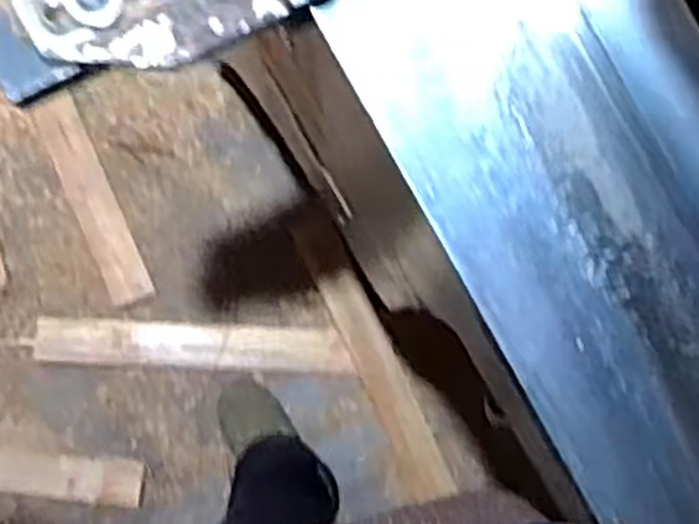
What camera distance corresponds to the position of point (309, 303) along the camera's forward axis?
1.322m

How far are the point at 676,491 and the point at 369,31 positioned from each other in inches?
13.02

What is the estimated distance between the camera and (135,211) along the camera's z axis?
131.7 centimetres

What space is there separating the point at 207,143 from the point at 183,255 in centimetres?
17.0

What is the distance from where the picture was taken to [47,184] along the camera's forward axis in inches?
52.21

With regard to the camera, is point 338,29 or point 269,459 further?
point 269,459

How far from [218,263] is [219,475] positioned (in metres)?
0.307

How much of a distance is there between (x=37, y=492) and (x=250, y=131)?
1.955 feet

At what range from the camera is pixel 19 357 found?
129.3 cm

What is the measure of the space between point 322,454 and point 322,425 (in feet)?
0.138

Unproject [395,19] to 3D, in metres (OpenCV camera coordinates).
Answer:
(0.028, -0.147, 0.544)

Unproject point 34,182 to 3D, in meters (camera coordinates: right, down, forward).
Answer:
(-0.459, -0.116, 1.326)

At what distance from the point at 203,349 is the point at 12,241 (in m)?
0.315

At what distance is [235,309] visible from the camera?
132.4 centimetres

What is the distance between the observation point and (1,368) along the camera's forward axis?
128.7 cm

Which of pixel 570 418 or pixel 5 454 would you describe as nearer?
pixel 570 418

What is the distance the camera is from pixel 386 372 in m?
1.293

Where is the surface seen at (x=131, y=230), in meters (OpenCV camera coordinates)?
(-0.314, -0.046, 1.312)

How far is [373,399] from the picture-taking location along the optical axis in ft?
4.276

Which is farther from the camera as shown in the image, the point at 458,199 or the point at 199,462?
the point at 199,462

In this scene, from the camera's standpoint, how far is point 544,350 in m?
0.536
